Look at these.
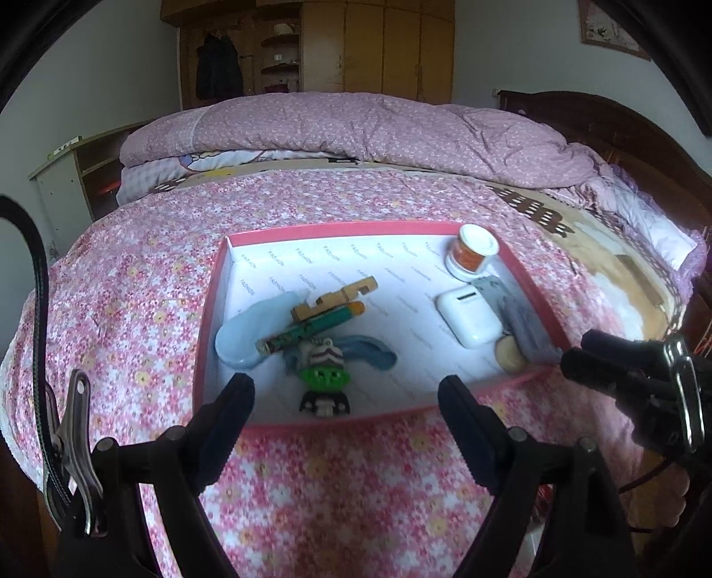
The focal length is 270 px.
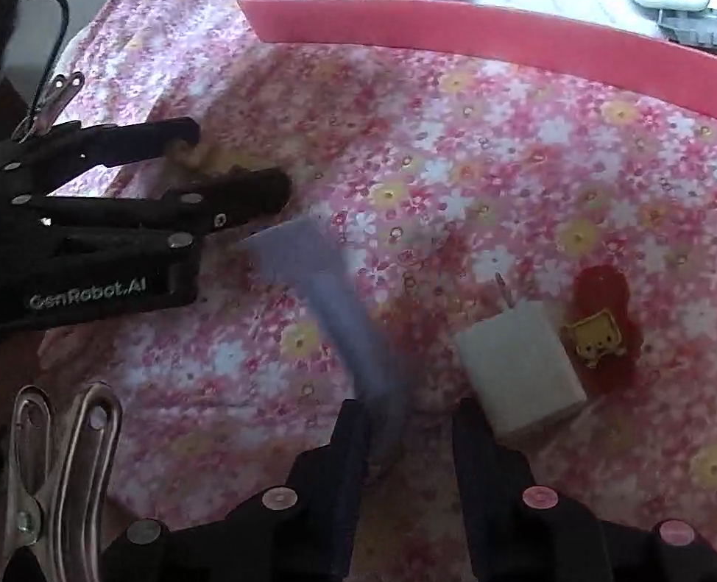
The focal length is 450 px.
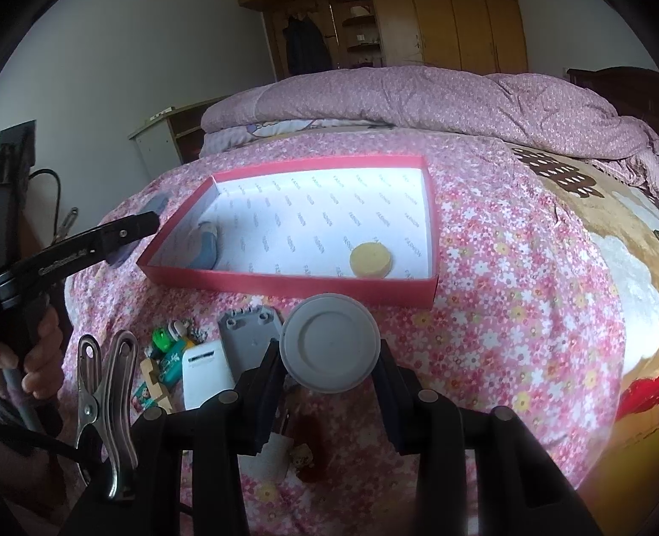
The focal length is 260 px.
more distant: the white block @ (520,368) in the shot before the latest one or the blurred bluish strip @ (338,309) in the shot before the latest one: The blurred bluish strip
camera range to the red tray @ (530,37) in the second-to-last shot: 0.150 metres
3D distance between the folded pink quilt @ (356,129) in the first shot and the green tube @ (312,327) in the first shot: 0.666 metres
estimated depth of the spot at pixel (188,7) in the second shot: 0.298 metres
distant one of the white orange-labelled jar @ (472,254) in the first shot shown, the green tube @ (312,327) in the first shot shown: The white orange-labelled jar
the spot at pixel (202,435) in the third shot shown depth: 0.055 metres
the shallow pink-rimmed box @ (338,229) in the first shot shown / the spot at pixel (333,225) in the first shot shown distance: 0.008 metres
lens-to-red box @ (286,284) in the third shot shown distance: 0.178 metres
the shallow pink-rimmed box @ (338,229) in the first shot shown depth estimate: 0.253 metres
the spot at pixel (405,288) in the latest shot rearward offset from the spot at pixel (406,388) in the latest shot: 0.075 metres
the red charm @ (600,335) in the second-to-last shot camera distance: 0.108 metres
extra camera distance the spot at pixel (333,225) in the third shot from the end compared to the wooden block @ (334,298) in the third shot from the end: 0.044 metres
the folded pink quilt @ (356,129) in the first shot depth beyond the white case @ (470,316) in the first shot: 0.430 metres
